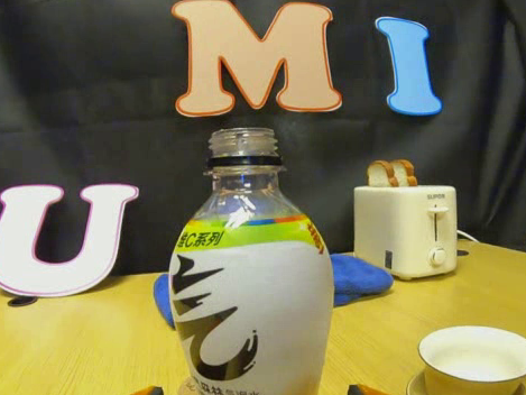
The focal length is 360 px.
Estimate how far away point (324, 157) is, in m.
0.741
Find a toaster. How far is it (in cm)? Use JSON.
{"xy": [403, 212], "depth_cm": 51.4}
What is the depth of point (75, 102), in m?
0.594
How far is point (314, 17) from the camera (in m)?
0.670
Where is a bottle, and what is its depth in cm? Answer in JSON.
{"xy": [252, 283], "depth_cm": 11.1}
